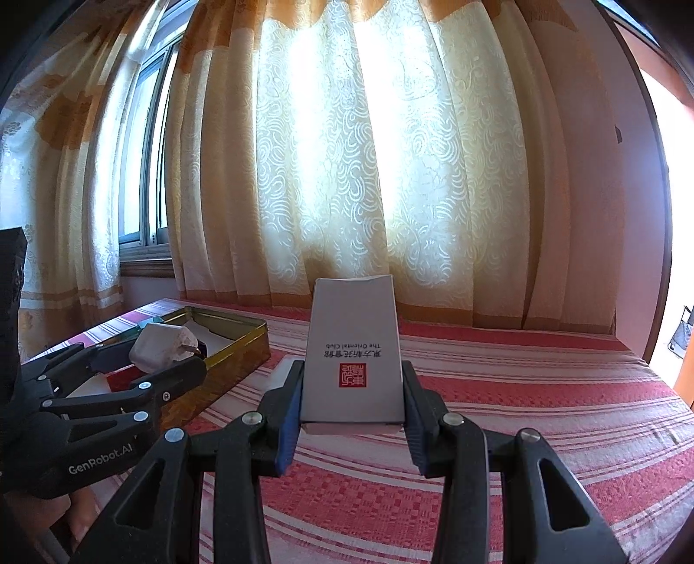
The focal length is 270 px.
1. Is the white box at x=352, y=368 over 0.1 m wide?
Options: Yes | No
No
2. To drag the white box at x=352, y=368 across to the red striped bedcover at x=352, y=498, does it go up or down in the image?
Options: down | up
down
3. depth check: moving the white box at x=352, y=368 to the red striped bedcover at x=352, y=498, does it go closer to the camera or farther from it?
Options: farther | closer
farther
